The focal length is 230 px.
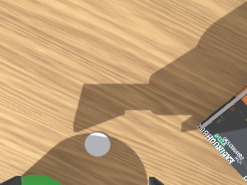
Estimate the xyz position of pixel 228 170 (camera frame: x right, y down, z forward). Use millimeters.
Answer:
(86, 63, 195)

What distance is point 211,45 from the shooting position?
16.9 cm

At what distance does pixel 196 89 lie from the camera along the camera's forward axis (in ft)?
0.58

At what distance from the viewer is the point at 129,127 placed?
18.4cm

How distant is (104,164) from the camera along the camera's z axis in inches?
7.51

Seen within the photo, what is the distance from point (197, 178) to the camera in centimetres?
19.6

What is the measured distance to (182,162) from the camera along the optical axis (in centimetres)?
19.2

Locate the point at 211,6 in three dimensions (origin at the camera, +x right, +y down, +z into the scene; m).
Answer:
(0.063, -0.062, 0.162)

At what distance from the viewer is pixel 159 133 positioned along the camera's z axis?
7.29 inches

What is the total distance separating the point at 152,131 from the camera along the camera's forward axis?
0.18 m

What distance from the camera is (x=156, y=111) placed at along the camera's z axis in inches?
7.12
